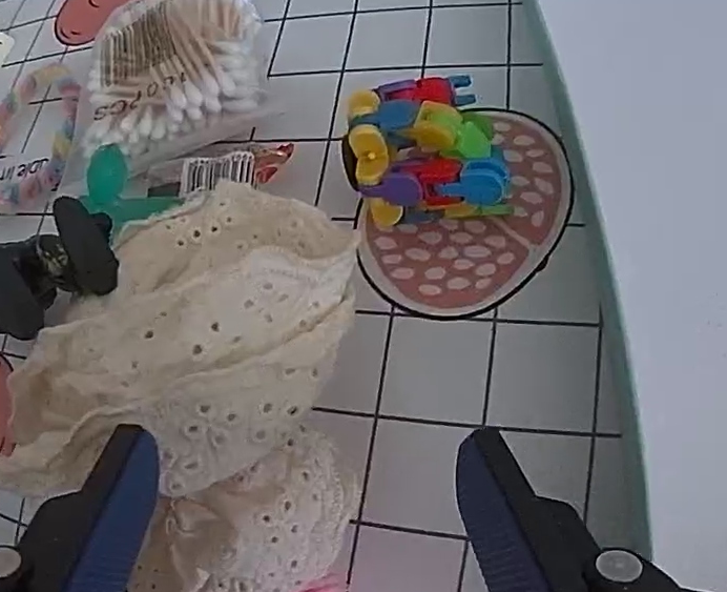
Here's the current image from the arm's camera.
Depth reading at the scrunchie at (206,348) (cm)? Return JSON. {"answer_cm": 12.0}
